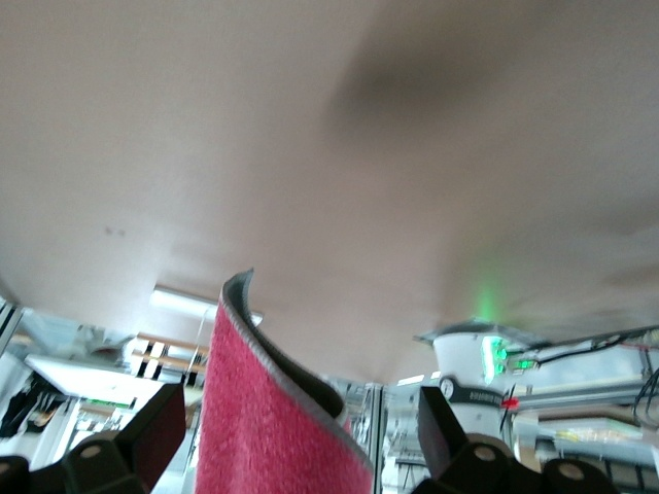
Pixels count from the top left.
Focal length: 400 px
Depth of the cloth seen at <257, 431> from the viewer, in metres? Approx. 0.170m
Depth reading at the surface at <540, 47>, in metres? Approx. 0.286m
Tell me the distance between the surface at <139, 314> and the cloth seen at <257, 431>. I need it in metres. Approx. 0.943m
In the actual world, the surface at <584, 344> is how far from the surface at <263, 253>, in metres? Approx. 0.652m
Who's farther from the camera here, the surface at <447, 179> or the surface at <494, 74>? The surface at <447, 179>
What distance is the surface at <25, 82> from the camera at, in metres? Approx. 0.374m
the surface at <139, 314> further from lens than the surface at <584, 344>
Yes or no? Yes
What depth does the camera see the surface at <263, 253> at, in metres? Approx. 0.624m
